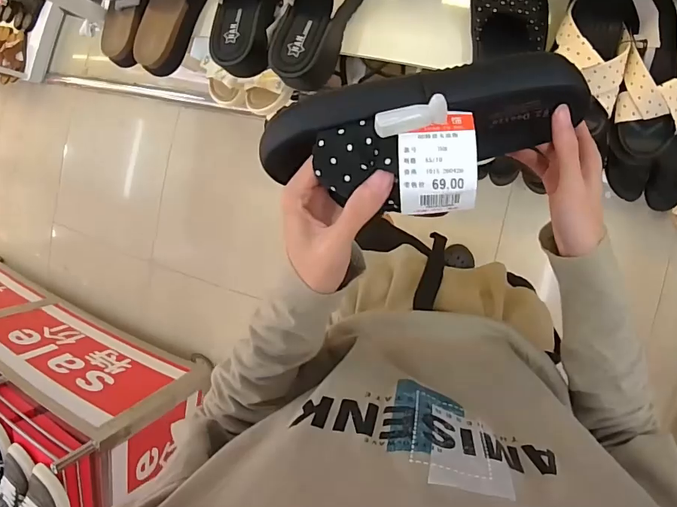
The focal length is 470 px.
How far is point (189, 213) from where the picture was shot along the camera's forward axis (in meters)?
1.597

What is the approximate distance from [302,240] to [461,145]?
0.122 meters

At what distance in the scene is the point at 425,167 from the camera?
0.263 m

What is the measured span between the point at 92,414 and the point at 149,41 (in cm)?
92.4

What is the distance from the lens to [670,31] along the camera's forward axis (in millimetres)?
417

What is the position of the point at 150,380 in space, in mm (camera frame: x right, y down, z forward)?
(-583, 400, 1318)

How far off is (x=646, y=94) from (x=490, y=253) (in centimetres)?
100.5

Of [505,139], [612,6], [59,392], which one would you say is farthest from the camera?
[59,392]

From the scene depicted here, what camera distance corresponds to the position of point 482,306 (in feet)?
1.666

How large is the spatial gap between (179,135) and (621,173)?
1.426 metres

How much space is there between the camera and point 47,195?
1780 millimetres

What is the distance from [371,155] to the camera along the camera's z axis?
274 millimetres

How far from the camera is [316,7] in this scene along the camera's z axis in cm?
52.5

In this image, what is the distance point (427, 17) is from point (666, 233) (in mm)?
1116

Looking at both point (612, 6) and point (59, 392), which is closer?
point (612, 6)

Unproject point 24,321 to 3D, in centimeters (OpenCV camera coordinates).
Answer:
(-111.2, 27.3, 135.8)

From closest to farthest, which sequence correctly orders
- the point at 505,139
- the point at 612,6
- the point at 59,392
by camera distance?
the point at 505,139
the point at 612,6
the point at 59,392

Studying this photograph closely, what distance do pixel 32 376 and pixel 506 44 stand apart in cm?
136.6

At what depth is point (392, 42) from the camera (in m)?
0.552

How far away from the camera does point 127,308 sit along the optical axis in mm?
1666

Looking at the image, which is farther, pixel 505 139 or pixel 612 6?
pixel 612 6

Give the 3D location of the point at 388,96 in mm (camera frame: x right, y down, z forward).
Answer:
(30, -96, 273)
